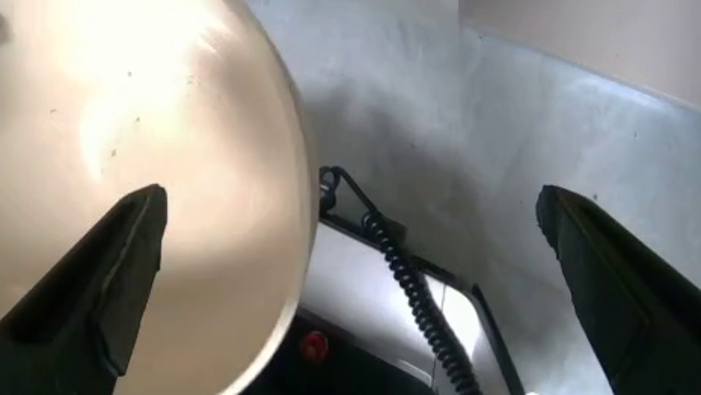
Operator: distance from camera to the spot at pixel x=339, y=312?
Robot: 61.2 centimetres
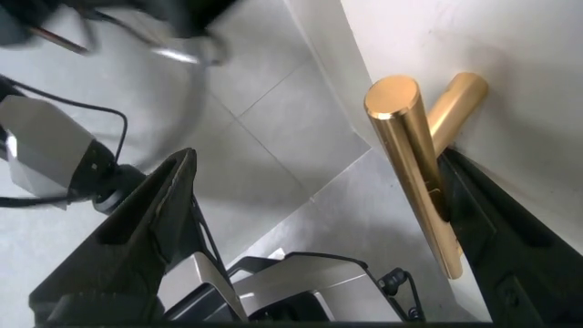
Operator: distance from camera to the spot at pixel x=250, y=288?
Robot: 70.7 centimetres
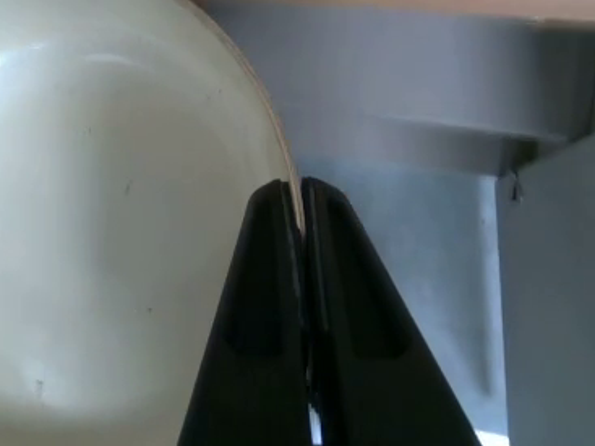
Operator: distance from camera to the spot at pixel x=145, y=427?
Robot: 16.0 centimetres
